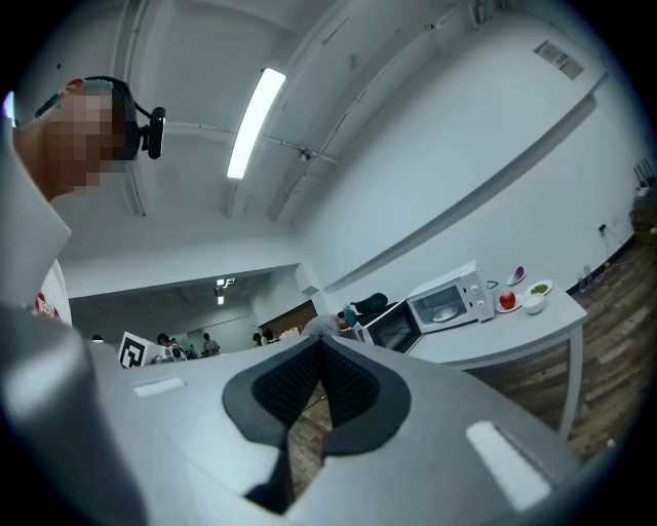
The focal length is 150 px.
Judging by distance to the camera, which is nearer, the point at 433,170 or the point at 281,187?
the point at 433,170

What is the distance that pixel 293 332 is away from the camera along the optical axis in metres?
3.11

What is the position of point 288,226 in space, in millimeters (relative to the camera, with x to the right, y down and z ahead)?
(-835, -717, 3228)

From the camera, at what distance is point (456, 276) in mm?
632

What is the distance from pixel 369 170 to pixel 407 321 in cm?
189.2

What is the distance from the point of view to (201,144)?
1.33 metres

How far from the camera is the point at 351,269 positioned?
91.39 inches

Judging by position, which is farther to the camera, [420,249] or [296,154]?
[296,154]

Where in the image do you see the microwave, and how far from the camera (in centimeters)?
(443, 303), 88.9 centimeters

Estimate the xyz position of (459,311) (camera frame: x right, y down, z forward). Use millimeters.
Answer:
(743, 293, 697)

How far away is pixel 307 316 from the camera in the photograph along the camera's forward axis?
3.53 metres

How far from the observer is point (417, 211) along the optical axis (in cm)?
153.3

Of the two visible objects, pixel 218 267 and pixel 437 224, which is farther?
pixel 218 267

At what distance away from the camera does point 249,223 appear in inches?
105.87

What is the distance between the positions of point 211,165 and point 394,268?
2889 mm

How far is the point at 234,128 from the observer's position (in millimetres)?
1249

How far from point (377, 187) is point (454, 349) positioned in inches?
73.89

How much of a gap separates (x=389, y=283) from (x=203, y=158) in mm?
3050
